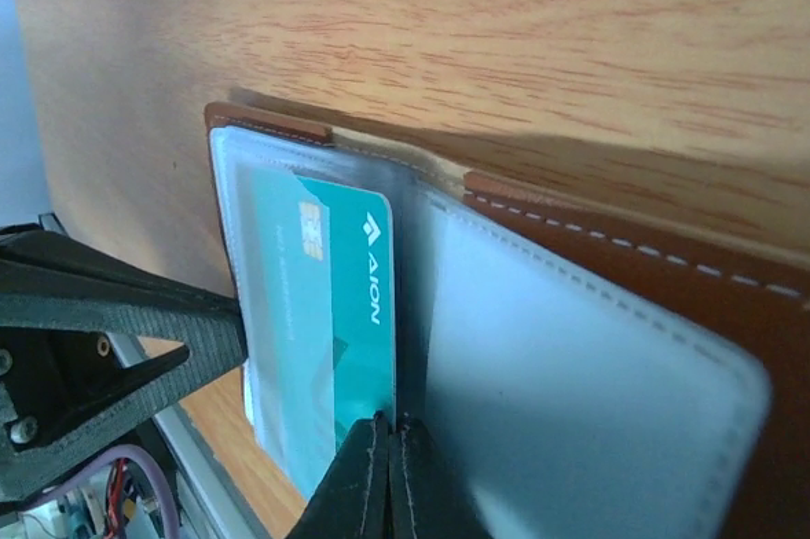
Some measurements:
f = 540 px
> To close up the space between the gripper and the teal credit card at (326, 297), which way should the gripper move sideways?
left
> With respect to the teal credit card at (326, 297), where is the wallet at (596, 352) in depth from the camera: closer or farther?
closer
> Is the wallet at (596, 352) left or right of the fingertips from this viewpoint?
right
